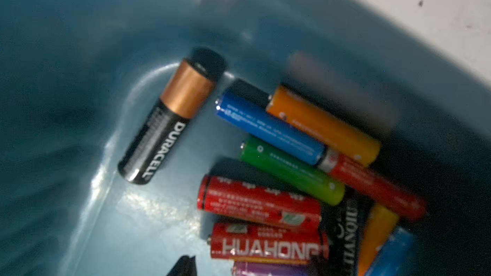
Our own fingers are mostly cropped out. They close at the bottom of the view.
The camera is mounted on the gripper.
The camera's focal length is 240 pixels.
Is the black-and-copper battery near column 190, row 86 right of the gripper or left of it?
Left, as far as I can tell.
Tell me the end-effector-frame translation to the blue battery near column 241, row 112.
The hand-frame displacement from the fingertips to the blue battery near column 241, row 112 is 0.2 centimeters to the left, 5.7 centimeters up and 1.7 centimeters forward.
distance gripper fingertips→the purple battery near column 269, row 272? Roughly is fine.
Looks like 1 centimeter.
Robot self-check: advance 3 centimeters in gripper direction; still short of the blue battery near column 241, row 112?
No
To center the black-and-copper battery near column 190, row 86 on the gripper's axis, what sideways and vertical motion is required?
The gripper should go 2.0 centimeters to the left and 6.6 centimeters up.
